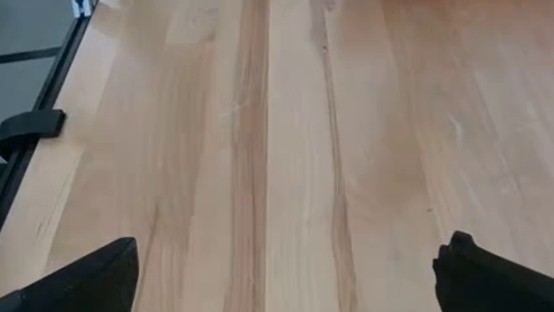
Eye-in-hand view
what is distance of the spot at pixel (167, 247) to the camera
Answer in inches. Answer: 9.7
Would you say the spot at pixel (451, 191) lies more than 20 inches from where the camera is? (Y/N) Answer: N.
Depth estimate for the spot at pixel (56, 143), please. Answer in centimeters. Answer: 31.7
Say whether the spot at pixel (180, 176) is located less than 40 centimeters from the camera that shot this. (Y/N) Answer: Y.
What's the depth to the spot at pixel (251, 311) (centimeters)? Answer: 21.5
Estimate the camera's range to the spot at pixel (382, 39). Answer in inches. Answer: 13.2
